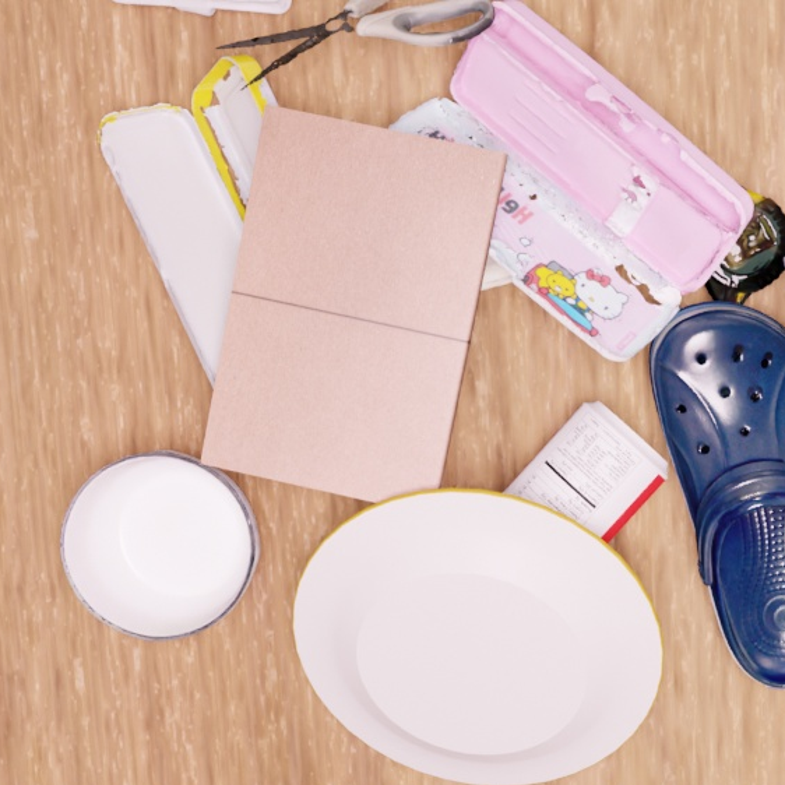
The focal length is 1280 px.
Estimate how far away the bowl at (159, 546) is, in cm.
79.3
